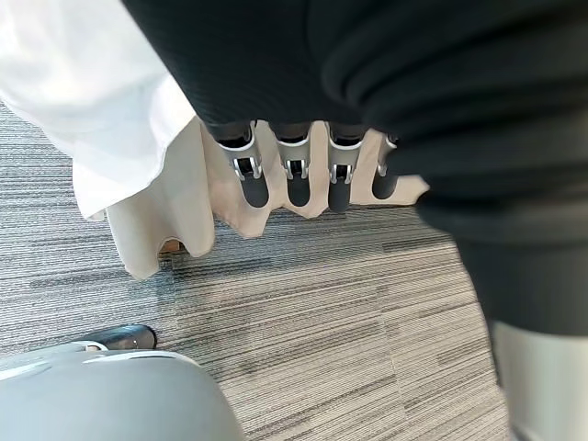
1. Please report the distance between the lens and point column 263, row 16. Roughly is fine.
That's 6 centimetres.
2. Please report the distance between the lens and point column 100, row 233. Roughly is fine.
That's 61 centimetres.
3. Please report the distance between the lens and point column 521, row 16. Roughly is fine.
That's 4 centimetres.
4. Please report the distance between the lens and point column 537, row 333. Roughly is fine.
That's 6 centimetres.
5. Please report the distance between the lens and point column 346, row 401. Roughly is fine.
That's 73 centimetres.
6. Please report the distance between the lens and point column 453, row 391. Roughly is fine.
That's 87 centimetres.
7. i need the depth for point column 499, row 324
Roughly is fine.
Around 6 centimetres.
